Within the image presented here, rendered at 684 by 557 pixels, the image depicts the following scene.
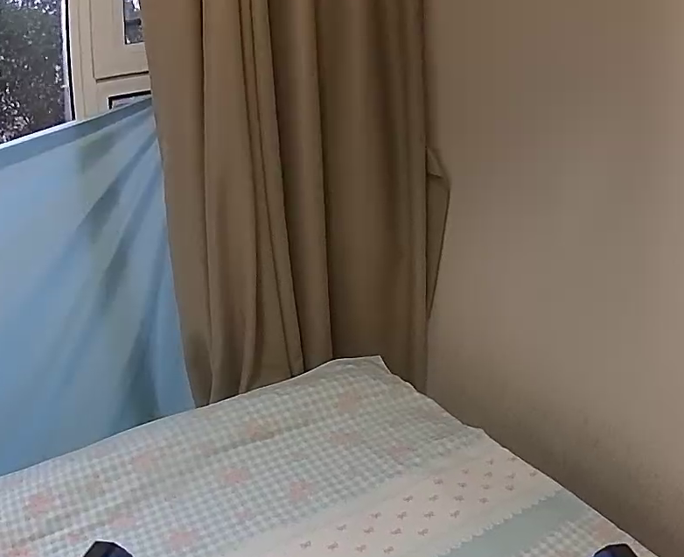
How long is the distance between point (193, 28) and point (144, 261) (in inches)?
20.11

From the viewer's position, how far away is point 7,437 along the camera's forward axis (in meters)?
0.99

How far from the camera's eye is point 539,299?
0.95 meters

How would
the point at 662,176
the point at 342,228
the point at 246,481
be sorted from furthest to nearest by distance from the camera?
1. the point at 342,228
2. the point at 246,481
3. the point at 662,176

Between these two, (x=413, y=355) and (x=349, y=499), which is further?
(x=413, y=355)

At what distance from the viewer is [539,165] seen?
0.89 metres

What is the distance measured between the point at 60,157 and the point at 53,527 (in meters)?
0.70

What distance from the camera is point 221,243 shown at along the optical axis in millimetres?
978

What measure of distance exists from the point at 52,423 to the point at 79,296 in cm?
29.6

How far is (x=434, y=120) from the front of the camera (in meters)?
1.09

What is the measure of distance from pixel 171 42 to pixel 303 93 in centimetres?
26.2

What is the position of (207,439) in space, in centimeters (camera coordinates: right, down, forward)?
(-23.5, 27.1, 88.1)

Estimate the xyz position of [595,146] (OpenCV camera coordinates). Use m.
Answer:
(0.399, -0.228, 0.784)

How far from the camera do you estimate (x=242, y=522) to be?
717 mm

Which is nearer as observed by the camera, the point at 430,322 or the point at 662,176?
the point at 662,176

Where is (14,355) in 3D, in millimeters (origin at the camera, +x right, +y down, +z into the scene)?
(-698, 129, 987)

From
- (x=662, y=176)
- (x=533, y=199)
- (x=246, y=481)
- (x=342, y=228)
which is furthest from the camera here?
(x=342, y=228)

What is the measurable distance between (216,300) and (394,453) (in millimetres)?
442

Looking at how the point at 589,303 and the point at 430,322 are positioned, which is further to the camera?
the point at 430,322

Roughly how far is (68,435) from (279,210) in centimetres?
69.3

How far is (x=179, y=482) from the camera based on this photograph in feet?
2.62

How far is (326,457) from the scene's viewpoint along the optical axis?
856mm

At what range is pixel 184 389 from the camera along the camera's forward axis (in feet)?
4.05
